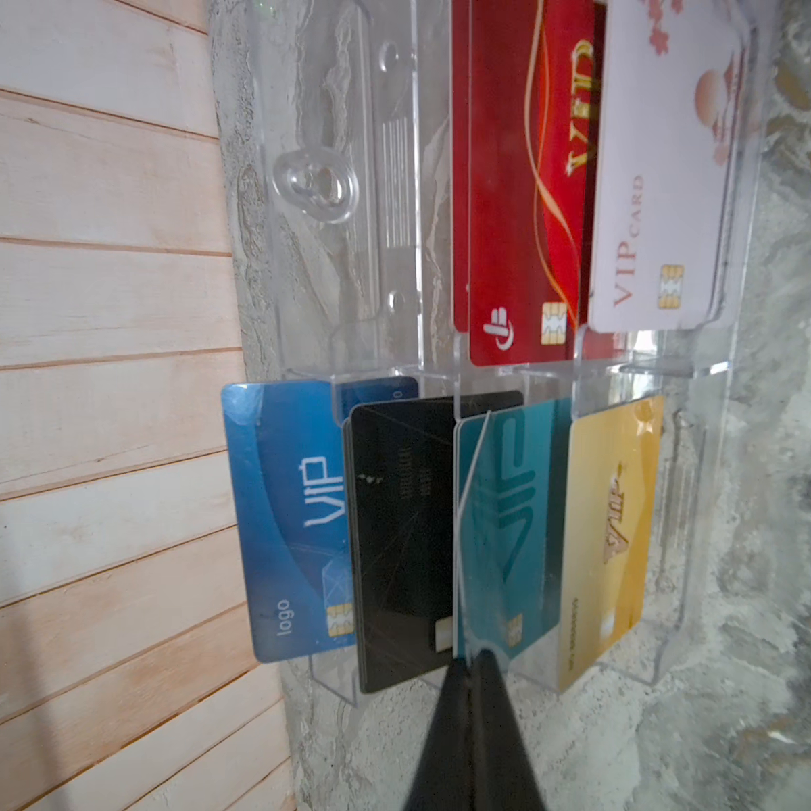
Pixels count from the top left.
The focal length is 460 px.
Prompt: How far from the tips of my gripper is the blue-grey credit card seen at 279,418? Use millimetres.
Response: 84mm

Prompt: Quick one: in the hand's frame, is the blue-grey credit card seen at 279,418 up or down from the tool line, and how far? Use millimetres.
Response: 28mm up

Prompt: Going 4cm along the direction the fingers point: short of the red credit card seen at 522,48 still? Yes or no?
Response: yes

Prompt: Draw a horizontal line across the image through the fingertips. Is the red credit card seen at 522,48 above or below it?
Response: above

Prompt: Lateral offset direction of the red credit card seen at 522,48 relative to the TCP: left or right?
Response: right

